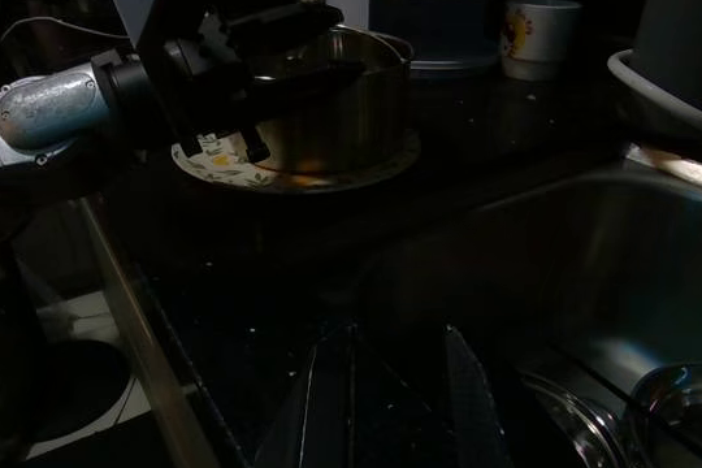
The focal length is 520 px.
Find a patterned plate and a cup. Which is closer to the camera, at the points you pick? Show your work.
Patterned plate: at (219, 164), depth ~ 37.1 cm
Cup: at (538, 26), depth ~ 59.2 cm
Depths: 37.1 < 59.2
Closer: patterned plate
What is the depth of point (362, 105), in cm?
34.7
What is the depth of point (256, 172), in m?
0.366
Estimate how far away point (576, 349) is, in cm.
52.3
